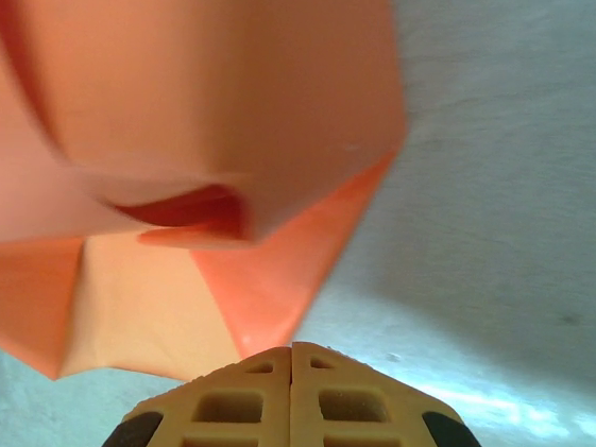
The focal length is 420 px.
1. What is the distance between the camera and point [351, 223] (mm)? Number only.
109
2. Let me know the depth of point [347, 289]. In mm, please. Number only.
113
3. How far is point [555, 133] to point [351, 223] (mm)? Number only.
49
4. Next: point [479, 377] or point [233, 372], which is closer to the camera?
point [233, 372]
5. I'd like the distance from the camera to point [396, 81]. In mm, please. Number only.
94
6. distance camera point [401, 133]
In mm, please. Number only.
97
